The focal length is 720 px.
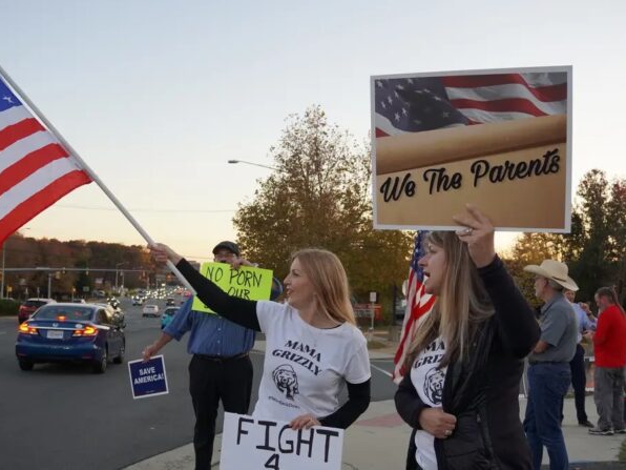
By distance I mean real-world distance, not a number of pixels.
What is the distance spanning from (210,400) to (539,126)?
11.9ft

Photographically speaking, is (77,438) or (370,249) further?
(370,249)

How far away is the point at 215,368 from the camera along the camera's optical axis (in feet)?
18.9

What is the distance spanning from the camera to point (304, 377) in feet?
12.1

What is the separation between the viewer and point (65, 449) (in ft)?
25.5

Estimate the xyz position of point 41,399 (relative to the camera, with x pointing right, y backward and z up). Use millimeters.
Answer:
(-4323, -11424, -2610)

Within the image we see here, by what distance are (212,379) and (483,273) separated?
365 cm

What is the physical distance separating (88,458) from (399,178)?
5.54 meters

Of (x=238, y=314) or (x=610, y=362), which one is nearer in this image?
(x=238, y=314)

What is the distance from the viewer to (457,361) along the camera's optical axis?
9.06ft

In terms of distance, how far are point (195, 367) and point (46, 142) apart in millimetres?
2238

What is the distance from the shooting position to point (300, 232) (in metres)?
30.9

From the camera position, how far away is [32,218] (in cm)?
444

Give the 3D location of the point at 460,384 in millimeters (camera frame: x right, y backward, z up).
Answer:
(562, -2725, -567)

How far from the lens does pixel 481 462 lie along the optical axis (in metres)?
2.66

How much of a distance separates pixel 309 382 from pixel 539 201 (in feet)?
4.89

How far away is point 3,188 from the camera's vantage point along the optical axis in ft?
14.3

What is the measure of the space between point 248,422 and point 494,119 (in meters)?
1.90

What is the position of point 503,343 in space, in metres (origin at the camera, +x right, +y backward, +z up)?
(0.71, -2.68, -0.41)

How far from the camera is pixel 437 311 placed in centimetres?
302

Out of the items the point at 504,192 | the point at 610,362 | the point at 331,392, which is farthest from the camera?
the point at 610,362

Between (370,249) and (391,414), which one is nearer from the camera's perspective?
(391,414)

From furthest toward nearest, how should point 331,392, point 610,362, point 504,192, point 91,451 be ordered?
point 610,362 → point 91,451 → point 331,392 → point 504,192
